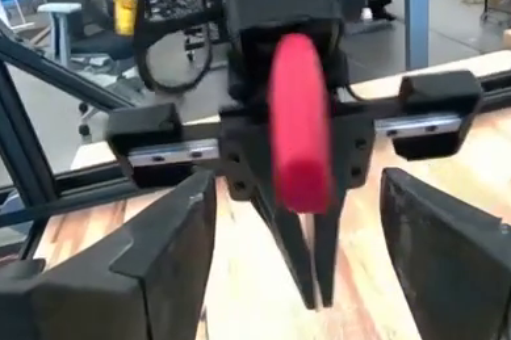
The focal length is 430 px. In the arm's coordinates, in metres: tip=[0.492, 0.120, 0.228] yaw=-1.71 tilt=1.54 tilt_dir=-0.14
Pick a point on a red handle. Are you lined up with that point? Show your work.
Red handle: pixel (300, 138)
Going straight down, the gripper lands at: (299, 187)
Gap right in the picture ≈ 0.002 m
Gap up in the picture ≈ 0.005 m
Picture right, in the arm's axes = (cos(yaw), sin(yaw)) = (cos(-1.71), sin(-1.71)) = (-0.139, -0.990)
Picture up, in the arm's axes = (-sin(yaw), cos(yaw)) = (0.990, -0.139)
Move = gap right · picture right + gap up · picture up = 0.002 · (-0.139, -0.990) + 0.005 · (0.990, -0.139) = (0.005, -0.003) m
Target = tip + move = (0.492, 0.120) + (0.005, -0.003) = (0.497, 0.117) m
Distance to move = √(0.005² + (-0.003)²) = 0.006 m
Lined up (within 0.02 m)? 0.006 < 0.02, so yes
